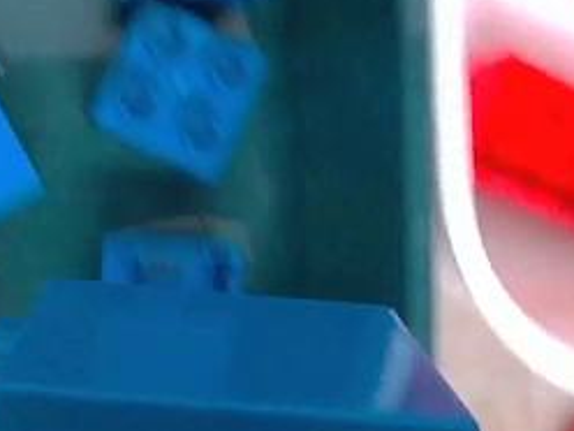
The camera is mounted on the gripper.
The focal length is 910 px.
Given a maximum jaw aperture of 0.08 m, is the blue brick @ 181,84 narrow enough to be grasped between the jaws?
Yes.
In which direction, left or right, would the blue brick @ 181,84 need to slide to be horizontally centred in this wrist-camera image?
Right.
